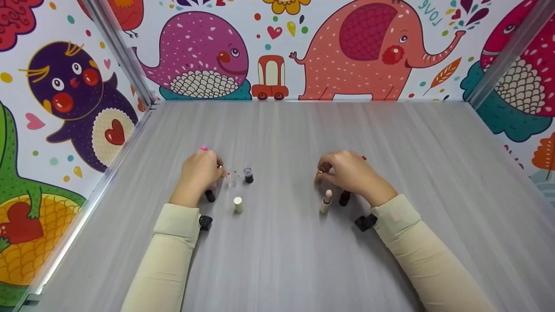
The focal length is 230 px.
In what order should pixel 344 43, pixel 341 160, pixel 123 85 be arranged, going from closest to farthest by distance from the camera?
pixel 341 160, pixel 344 43, pixel 123 85

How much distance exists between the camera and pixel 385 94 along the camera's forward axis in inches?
32.71

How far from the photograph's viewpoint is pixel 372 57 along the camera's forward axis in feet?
2.39

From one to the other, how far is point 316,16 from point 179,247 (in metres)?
0.68

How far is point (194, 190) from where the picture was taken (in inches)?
17.90

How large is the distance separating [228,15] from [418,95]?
71.0 centimetres

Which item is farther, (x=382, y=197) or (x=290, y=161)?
(x=290, y=161)

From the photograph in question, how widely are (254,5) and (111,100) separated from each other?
20.93 inches

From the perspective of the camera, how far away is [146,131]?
740 millimetres

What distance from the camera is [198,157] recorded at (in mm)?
503

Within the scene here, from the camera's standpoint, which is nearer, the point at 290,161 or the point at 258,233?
the point at 258,233

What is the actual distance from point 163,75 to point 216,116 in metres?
0.25

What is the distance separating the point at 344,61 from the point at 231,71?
15.10 inches

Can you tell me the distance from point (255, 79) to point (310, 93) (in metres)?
0.21

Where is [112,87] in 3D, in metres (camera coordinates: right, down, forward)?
(-0.529, -0.207, 0.722)

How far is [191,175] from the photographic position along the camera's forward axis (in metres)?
0.47

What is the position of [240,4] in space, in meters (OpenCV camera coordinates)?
(-0.105, -0.414, 0.637)

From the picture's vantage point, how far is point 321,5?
629 mm

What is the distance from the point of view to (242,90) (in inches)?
33.05

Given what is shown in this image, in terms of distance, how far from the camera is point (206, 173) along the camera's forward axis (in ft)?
1.59

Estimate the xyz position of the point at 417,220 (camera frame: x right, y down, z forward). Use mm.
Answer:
(248, 120, 401)

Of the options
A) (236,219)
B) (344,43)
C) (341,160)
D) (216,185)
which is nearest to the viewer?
(341,160)

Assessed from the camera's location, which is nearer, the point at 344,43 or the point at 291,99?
the point at 344,43
